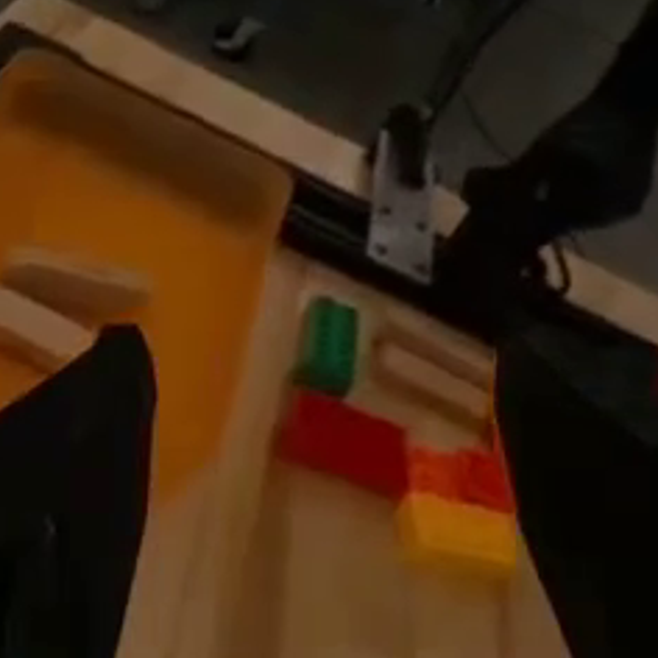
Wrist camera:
Would the orange tray located at (65, 168) appear on the right or left if this photo were shown mirrored?
A) left B) right
Answer:
B) right
Turning the image 90 degrees counterclockwise, in which half would the orange tray located at (65, 168) land, bottom or top?
A) top B) bottom
Answer:
B) bottom
